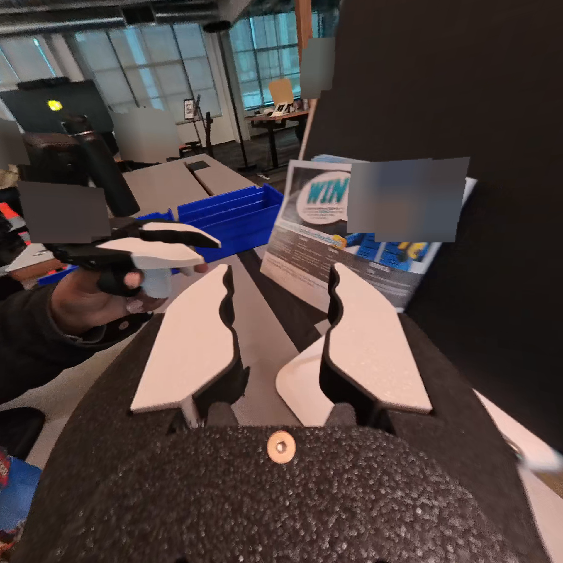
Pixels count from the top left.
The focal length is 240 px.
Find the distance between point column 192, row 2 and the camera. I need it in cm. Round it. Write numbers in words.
four hundred eighty centimetres
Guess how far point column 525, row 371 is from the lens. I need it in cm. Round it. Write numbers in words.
twelve centimetres
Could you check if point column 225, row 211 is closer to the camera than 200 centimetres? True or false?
true
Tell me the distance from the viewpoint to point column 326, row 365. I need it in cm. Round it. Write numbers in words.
seven centimetres
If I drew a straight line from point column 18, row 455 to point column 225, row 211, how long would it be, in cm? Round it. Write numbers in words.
sixty-five centimetres
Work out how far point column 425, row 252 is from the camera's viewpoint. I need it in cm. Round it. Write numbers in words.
fifteen centimetres
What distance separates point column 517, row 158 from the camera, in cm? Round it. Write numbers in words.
twelve centimetres
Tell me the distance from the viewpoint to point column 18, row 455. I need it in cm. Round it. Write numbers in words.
thirty centimetres
